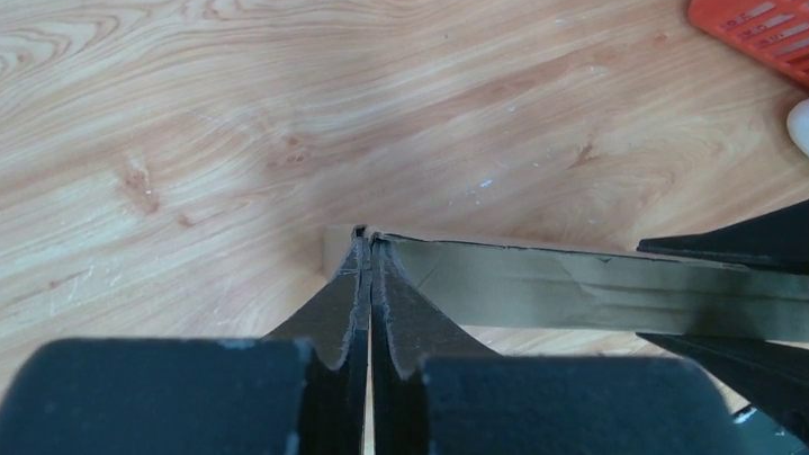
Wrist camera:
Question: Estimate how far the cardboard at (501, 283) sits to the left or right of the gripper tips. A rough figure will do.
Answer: 2 inches right.

